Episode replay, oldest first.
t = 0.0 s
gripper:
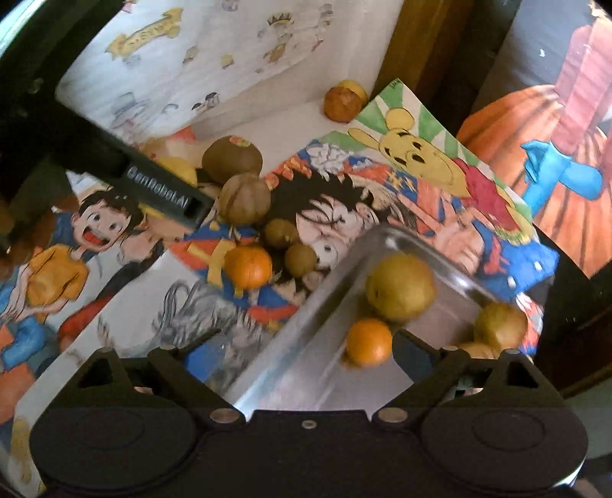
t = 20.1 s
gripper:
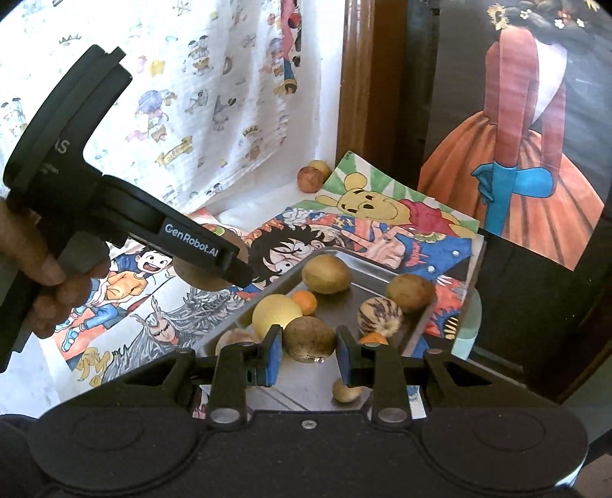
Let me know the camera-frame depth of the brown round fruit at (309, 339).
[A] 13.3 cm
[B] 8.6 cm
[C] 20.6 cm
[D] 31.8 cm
A
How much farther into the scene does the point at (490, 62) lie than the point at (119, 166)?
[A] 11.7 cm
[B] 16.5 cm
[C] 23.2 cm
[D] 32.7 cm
B
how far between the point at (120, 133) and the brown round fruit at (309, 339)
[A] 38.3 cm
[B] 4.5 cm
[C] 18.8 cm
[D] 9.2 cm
A
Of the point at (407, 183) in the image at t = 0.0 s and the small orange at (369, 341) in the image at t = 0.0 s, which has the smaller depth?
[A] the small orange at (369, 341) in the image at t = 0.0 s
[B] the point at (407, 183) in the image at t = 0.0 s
A
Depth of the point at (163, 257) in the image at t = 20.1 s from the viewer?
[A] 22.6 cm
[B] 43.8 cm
B
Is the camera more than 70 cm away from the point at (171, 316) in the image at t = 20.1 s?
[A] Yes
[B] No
B
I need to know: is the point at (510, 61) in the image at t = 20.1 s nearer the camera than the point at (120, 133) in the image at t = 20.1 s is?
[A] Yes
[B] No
B
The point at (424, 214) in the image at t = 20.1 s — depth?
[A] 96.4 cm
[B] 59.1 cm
B
